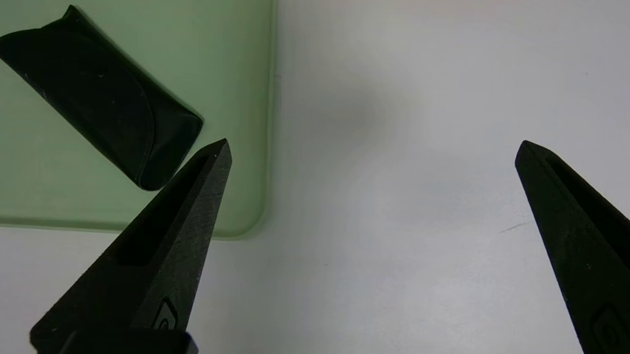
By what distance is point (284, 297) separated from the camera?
32.1cm

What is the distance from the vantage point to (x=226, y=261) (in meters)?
0.329

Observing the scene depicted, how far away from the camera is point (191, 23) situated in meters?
0.332

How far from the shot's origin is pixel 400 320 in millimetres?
304

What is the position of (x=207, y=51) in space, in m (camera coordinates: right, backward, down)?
(-0.093, -0.330, -0.110)

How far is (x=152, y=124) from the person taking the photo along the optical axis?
0.994ft

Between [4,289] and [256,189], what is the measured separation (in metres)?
0.259

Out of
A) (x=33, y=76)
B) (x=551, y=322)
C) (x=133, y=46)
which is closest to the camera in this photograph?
(x=551, y=322)

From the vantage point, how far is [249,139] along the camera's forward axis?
0.324 m

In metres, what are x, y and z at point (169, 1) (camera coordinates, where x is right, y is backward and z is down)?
(-0.128, -0.335, -0.155)

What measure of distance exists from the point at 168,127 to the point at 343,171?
0.147m

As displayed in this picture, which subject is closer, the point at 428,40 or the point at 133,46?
the point at 428,40

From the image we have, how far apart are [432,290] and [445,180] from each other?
9.0cm

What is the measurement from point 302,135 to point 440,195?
0.124m

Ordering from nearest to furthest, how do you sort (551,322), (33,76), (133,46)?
(551,322) < (33,76) < (133,46)

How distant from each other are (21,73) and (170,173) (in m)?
0.143

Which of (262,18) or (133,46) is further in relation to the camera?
(133,46)

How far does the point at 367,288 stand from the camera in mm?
309

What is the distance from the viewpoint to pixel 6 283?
366mm

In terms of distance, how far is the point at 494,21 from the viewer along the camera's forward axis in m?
0.290

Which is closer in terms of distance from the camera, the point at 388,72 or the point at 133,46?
the point at 388,72

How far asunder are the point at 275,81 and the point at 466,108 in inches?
6.30

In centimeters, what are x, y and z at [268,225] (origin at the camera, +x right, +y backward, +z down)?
(-3.9, -32.3, 4.1)
